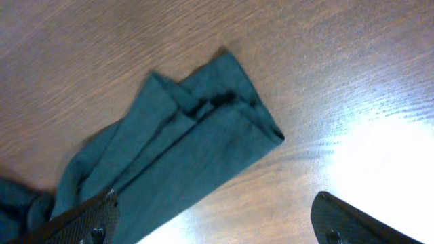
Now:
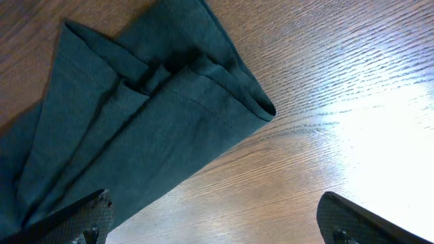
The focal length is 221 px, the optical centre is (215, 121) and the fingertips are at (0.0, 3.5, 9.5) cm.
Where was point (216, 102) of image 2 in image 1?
[243, 128]
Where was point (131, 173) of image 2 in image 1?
[172, 181]
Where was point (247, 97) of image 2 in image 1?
[264, 125]
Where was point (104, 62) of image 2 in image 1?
[170, 98]
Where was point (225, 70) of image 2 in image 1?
[250, 107]
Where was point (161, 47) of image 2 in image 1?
[209, 90]
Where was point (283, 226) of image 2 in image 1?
out of view
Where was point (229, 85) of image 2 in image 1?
[252, 117]
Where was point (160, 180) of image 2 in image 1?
[193, 190]
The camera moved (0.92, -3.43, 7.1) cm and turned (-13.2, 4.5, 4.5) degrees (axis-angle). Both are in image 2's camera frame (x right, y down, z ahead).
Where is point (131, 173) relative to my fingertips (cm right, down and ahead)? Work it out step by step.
Match in image 1: (172, 181)
Lens distortion: small
Corrected for the turn = (172, 181) rotated by (13.2, -4.5, -4.5) degrees = (158, 133)
Shift in y = 133 - 173 = -40 px
Pixels from centre = 133 - 121 = 12 px
Depth = (focal length × move down - pixels from centre × move ahead) / shift = (221 × (-3.43) - 12 × 7.1) / (-40) = (-758.03 - 85.2) / (-40) = -843.23 / (-40) = 21.1 cm
Right of the camera = (x - centre x) × depth / focal length = (131 - 215) × 21.1 / 221 = -8.0 cm
Down from the camera = (y - centre y) × depth / focal length = (173 - 121) × 21.1 / 221 = 5.0 cm
From the fingertips = (right, down, depth) - fingertips = (-8.0, 5.0, 21.1) - (0.0, 3.5, 9.5) = (-8.0, 1.5, 11.6) cm
Between the fingers? no
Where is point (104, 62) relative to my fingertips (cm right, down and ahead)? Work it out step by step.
Match in image 1: (170, 98)
Lens distortion: small
Corrected for the turn = (170, 98) rotated by (13.2, -4.5, -4.5) degrees = (145, 48)
Shift in x = 145 - 104 = 41 px
Pixels from centre = 145 - 215 = -70 px
Depth = (focal length × move right - pixels from centre × move ahead) / shift = (221 × 0.92 - (-70) × 7.1) / 41 = (203.32 - (-497)) / 41 = 700.32 / 41 = 17.1 cm
Right of the camera = (x - centre x) × depth / focal length = (104 - 215) × 17.1 / 221 = -8.6 cm
Down from the camera = (y - centre y) × depth / focal length = (62 - 121) × 17.1 / 221 = -4.6 cm
From the fingertips = (right, down, depth) - fingertips = (-8.6, -4.6, 17.1) - (0.0, 3.5, 9.5) = (-8.6, -8.1, 7.6) cm
Between the fingers? no
